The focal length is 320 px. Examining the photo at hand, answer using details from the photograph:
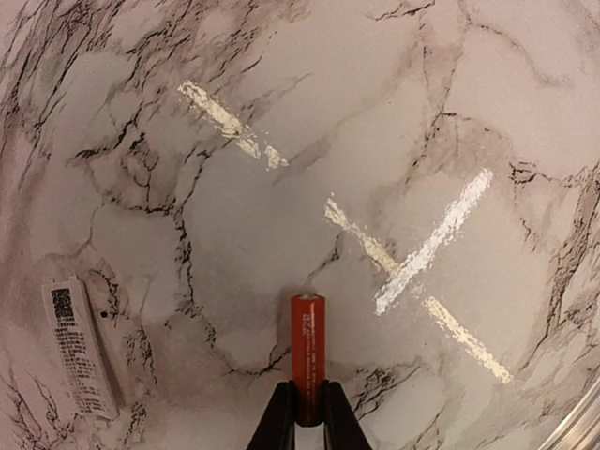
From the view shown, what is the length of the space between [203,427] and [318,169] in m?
0.104

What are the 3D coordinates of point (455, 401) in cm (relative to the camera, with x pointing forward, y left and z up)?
(10.4, -5.9, -6.7)

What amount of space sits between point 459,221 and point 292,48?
77mm

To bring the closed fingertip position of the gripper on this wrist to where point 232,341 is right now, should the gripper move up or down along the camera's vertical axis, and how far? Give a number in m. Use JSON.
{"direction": "up", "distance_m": 0.017}

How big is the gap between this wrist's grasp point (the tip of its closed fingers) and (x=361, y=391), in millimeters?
21

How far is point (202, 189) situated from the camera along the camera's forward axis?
92 mm

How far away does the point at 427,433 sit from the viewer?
10.5cm

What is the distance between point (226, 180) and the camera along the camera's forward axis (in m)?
0.092

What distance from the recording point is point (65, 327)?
0.094 m

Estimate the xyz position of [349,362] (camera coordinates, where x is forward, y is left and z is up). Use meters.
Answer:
(0.100, -0.015, -0.044)

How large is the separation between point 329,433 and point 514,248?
0.087m

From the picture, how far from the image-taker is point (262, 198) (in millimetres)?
93

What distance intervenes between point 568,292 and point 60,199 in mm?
203

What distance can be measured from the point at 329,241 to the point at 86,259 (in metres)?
0.085

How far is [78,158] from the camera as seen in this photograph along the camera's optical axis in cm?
8.9

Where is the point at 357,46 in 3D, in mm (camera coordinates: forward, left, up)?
(88, -16, 59)

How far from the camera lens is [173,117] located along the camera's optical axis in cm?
8.9

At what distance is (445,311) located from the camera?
99 mm

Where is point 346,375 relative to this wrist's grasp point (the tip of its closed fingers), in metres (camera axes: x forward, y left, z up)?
(0.007, -0.013, 0.004)

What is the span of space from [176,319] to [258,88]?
0.078 metres

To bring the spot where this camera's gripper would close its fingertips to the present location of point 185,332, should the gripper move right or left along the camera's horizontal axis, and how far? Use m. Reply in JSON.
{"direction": "left", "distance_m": 0.041}

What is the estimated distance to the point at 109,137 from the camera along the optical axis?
89 mm
